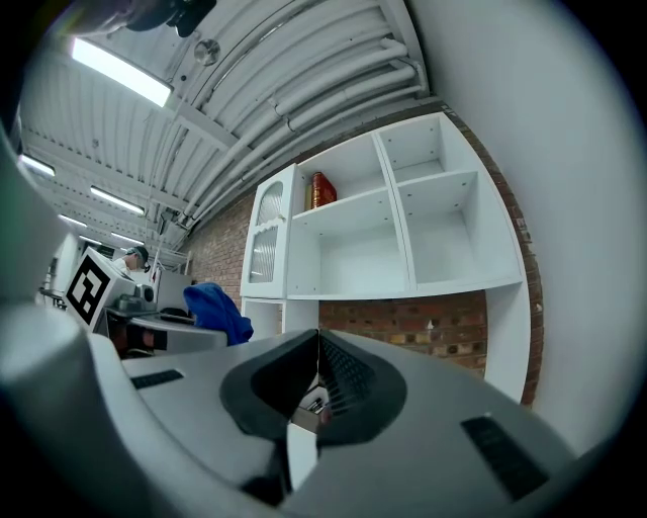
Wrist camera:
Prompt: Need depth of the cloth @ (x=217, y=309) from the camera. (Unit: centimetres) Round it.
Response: The camera is 14 centimetres from the cloth @ (x=217, y=309).

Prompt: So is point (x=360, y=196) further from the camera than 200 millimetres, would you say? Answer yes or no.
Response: Yes.

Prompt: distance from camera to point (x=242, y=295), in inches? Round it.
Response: Maybe 26 inches.

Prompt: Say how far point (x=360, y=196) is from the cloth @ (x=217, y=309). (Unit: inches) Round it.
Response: That's roughly 19 inches.

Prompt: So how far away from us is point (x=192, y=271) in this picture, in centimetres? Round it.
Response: Maybe 225 centimetres.

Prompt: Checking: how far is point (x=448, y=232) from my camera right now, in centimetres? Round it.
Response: About 51 centimetres.

